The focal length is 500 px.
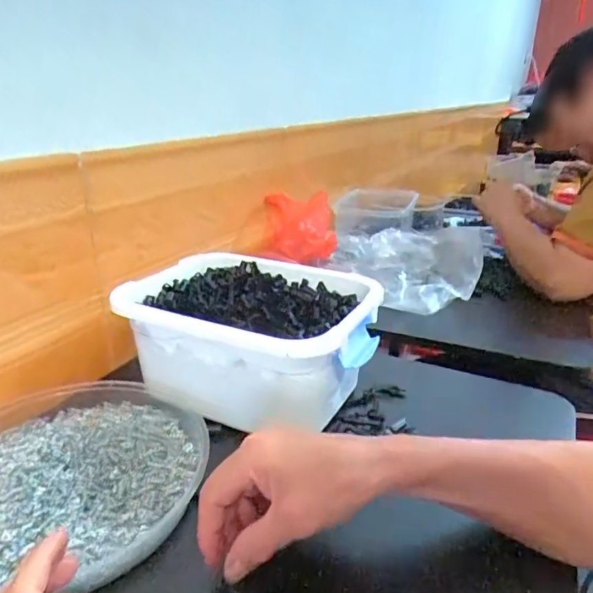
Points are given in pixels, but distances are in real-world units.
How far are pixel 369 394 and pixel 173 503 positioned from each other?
0.812ft

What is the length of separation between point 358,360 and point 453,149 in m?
2.526

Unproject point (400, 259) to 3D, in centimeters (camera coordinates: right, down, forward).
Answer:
(18.2, -6.6, 87.6)

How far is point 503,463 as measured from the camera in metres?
0.341

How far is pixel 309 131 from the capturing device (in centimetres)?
96.2

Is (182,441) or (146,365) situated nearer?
(182,441)

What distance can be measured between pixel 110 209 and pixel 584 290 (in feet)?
2.413

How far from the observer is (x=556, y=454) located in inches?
13.82

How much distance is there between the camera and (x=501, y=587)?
356mm

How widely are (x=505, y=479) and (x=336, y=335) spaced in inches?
6.82

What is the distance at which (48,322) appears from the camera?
1.752 ft

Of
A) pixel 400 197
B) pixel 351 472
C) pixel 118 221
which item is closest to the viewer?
pixel 351 472

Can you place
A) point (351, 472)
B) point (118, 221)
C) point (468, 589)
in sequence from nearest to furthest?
1. point (351, 472)
2. point (468, 589)
3. point (118, 221)

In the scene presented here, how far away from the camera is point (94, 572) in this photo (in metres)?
0.336

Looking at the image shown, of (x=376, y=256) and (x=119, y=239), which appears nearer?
(x=119, y=239)

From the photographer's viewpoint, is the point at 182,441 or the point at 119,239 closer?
the point at 182,441

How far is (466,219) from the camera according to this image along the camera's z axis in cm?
128.5

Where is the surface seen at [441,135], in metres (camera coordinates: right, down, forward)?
(0.681, -0.756, 2.346)

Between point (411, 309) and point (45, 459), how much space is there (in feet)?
1.662

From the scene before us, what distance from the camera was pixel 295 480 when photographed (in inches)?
12.65

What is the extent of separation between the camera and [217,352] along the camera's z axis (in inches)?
18.04

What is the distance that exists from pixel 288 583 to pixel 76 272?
0.382m

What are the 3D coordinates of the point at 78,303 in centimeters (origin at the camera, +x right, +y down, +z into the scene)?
(-24.2, 0.8, 55.2)
